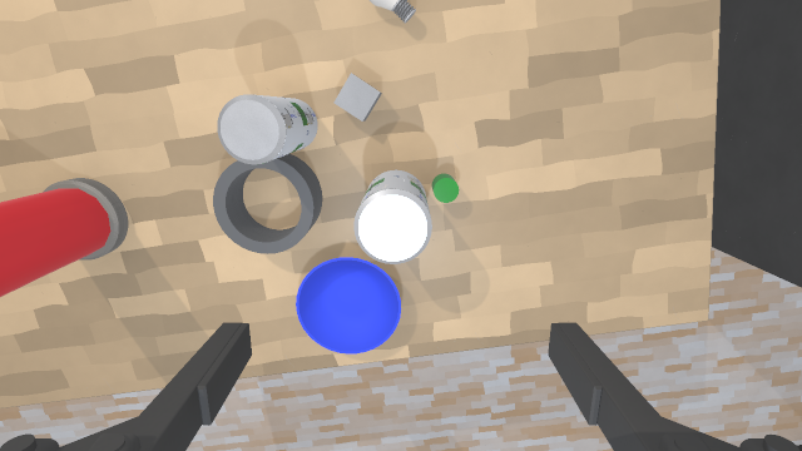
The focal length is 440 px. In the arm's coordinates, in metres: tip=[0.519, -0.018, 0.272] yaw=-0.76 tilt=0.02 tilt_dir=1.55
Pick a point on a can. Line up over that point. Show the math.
Can: pixel (394, 218)
Going straight down, the gripper lands at: (404, 166)
Offset right in the image: about -0.008 m
Offset up in the image: about -0.027 m
Image right, in the arm's axes = (cos(yaw), sin(yaw)) = (cos(-0.76), sin(-0.76)) = (0.725, -0.689)
Image up, in the arm's axes = (-sin(yaw), cos(yaw)) = (0.689, 0.725)
Move = offset right * image right + offset up * image up = -0.008 * (0.725, -0.689) + (-0.027) * (0.689, 0.725) = (-0.024, -0.014) m
New position = tip + move = (0.519, -0.018) + (-0.024, -0.014) = (0.495, -0.032) m
Distance to move = sqrt((-0.024)^2 + (-0.014)^2) = 0.028 m
Lined up before moving (within 0.02 m)? 0.028 >= 0.02, so no
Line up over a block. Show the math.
Block: pixel (357, 98)
Going straight down, the gripper lands at: (404, 166)
Offset right in the image: about -0.045 m
Offset up in the image: about 0.070 m
Image right, in the arm's axes = (cos(yaw), sin(yaw)) = (cos(-0.76), sin(-0.76)) = (0.725, -0.689)
Image up, in the arm's axes = (-sin(yaw), cos(yaw)) = (0.689, 0.725)
Move = offset right * image right + offset up * image up = -0.045 * (0.725, -0.689) + 0.070 * (0.689, 0.725) = (0.016, 0.082) m
New position = tip + move = (0.519, -0.018) + (0.016, 0.082) = (0.535, 0.064) m
Distance to move = sqrt(0.016^2 + 0.082^2) = 0.084 m
Lined up before moving (within 0.02 m)? 0.084 >= 0.02, so no
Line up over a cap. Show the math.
Cap: pixel (445, 188)
Going straight down, the gripper lands at: (404, 166)
Offset right in the image: about 0.042 m
Offset up in the image: about -0.018 m
Image right, in the arm's axes = (cos(yaw), sin(yaw)) = (cos(-0.76), sin(-0.76)) = (0.725, -0.689)
Image up, in the arm's axes = (-sin(yaw), cos(yaw)) = (0.689, 0.725)
Move = offset right * image right + offset up * image up = 0.042 * (0.725, -0.689) + (-0.018) * (0.689, 0.725) = (0.018, -0.042) m
New position = tip + move = (0.519, -0.018) + (0.018, -0.042) = (0.537, -0.060) m
Distance to move = sqrt(0.018^2 + (-0.042)^2) = 0.046 m
Lined up before moving (within 0.02 m)? 0.046 >= 0.02, so no
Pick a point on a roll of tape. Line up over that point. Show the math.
Roll of tape: pixel (242, 219)
Going straight down, the gripper lands at: (404, 166)
Offset right in the image: about -0.173 m
Offset up in the image: about -0.054 m
Image right, in the arm's axes = (cos(yaw), sin(yaw)) = (cos(-0.76), sin(-0.76)) = (0.725, -0.689)
Image up, in the arm's axes = (-sin(yaw), cos(yaw)) = (0.689, 0.725)
Move = offset right * image right + offset up * image up = -0.173 * (0.725, -0.689) + (-0.054) * (0.689, 0.725) = (-0.163, 0.080) m
New position = tip + move = (0.519, -0.018) + (-0.163, 0.080) = (0.356, 0.062) m
Distance to move = sqrt((-0.163)^2 + 0.080^2) = 0.182 m
Lined up before moving (within 0.02 m)? 0.182 >= 0.02, so no
